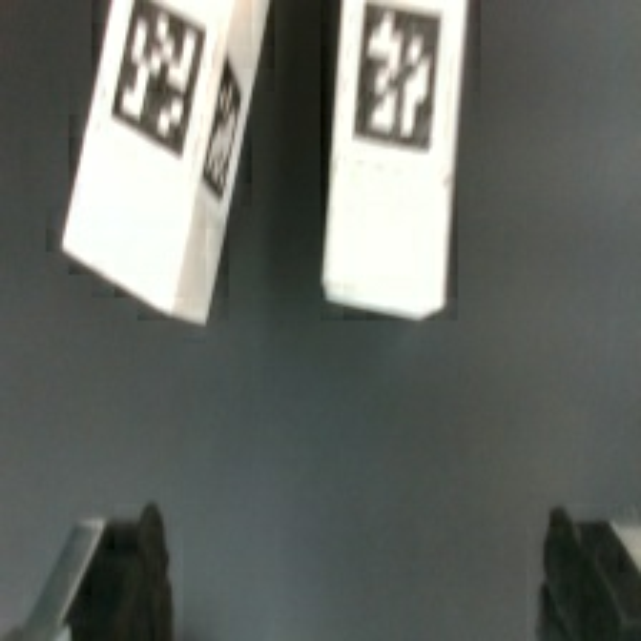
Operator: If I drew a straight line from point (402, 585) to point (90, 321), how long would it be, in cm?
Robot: Roughly 11.2 cm.
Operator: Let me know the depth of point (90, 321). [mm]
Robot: Roughly 149 mm.
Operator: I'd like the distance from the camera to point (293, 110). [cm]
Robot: Roughly 14.7 cm.
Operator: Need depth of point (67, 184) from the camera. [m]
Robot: Roughly 0.150 m.
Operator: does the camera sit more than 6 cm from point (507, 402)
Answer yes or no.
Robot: Yes.
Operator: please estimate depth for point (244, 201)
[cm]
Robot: Roughly 14.8 cm.
